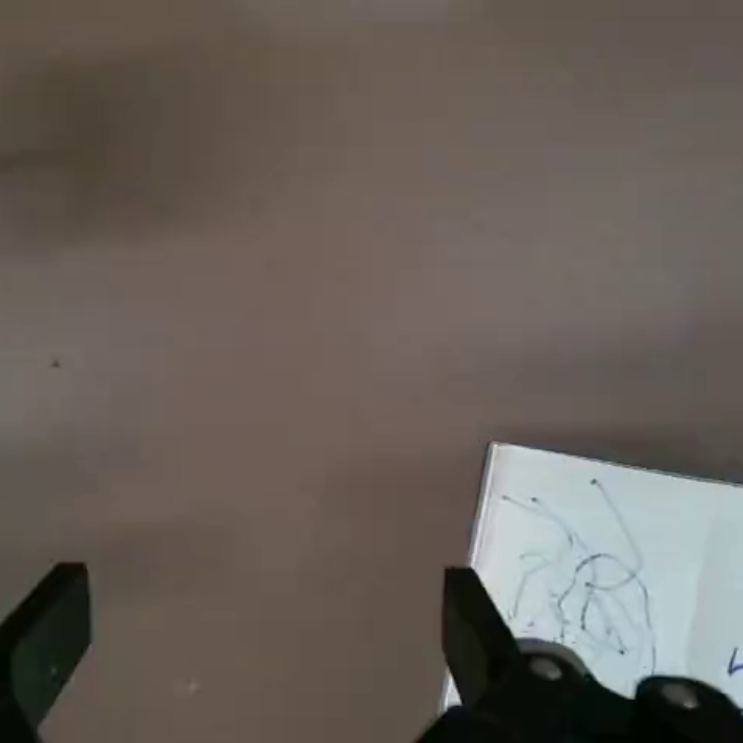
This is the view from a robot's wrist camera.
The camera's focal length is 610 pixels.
How much further along its pointing direction must the tool tip go to reach the level of the notebook? -> 215 millimeters
How far does the notebook sit to either side of the jaws? -> 224 millimeters to the right
